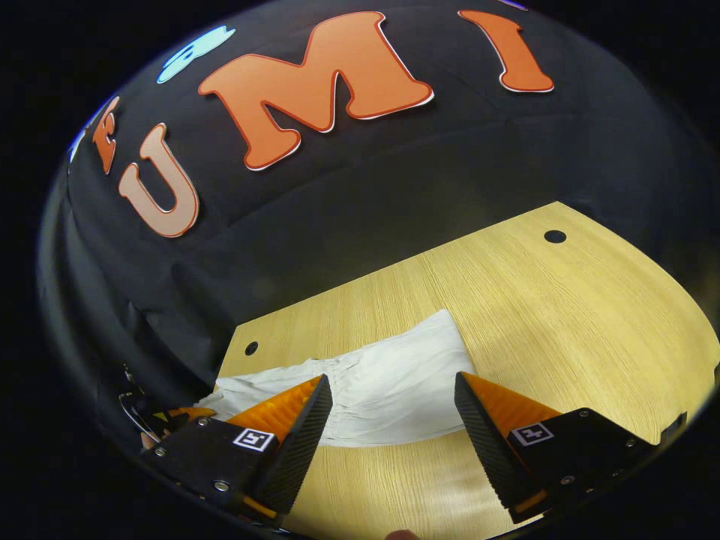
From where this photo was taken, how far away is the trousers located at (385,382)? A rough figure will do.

The camera sees the trousers located at (385,382) at a depth of 33 cm.

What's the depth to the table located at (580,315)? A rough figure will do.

Along the camera's viewing axis, the table located at (580,315) is 26 cm out.

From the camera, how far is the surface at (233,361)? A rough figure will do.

The distance from the camera to the surface at (233,361) is 62 cm.

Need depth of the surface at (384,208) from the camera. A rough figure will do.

Measured from the camera, the surface at (384,208) is 49 cm away.

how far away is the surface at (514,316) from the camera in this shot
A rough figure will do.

The depth of the surface at (514,316) is 33 cm.

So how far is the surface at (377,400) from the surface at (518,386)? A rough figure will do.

Straight-line distance, the surface at (377,400) to the surface at (518,386): 21 cm.

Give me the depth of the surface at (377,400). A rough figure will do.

In this image, the depth of the surface at (377,400) is roughly 31 cm.

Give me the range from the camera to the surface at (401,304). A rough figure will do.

The range from the camera to the surface at (401,304) is 49 cm.

